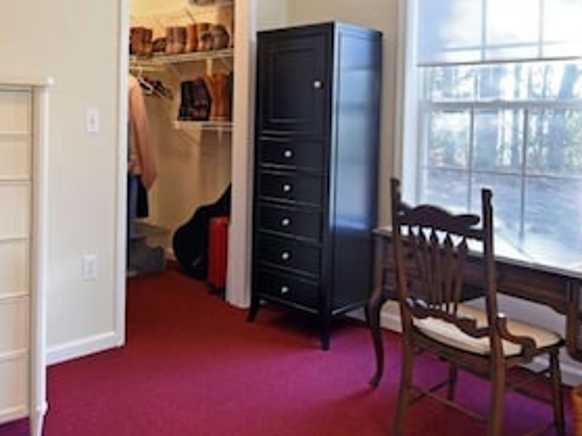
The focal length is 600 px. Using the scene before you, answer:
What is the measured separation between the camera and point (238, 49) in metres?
3.78

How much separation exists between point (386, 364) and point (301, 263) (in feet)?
2.19

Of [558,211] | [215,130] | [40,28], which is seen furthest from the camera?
[215,130]

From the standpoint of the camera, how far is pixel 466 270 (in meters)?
2.49

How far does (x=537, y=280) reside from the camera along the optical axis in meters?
2.51

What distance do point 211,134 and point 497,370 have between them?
9.95ft

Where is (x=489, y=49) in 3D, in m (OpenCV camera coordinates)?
(1.03, -0.92, 3.38)

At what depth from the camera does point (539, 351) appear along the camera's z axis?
2439 millimetres

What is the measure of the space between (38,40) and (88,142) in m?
0.58

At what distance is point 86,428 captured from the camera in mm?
2414

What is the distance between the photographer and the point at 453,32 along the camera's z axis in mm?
3471

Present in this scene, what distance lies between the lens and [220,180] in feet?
15.8

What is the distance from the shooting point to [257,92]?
12.0 ft

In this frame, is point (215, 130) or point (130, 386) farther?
point (215, 130)

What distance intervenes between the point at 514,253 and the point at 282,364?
1.27m

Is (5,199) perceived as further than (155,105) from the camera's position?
No

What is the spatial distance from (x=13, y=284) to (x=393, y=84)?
2.46 m

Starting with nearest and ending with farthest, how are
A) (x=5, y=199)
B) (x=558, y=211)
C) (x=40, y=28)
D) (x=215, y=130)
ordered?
(x=5, y=199) < (x=40, y=28) < (x=558, y=211) < (x=215, y=130)

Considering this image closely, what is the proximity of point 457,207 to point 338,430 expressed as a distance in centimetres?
153

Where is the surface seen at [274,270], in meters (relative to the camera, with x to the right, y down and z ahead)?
(-0.12, 0.29, 3.66)

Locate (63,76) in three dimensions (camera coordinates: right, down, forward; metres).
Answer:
(-1.12, -0.70, 2.77)

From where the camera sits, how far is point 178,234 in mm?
4670

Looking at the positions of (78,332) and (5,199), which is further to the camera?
(78,332)
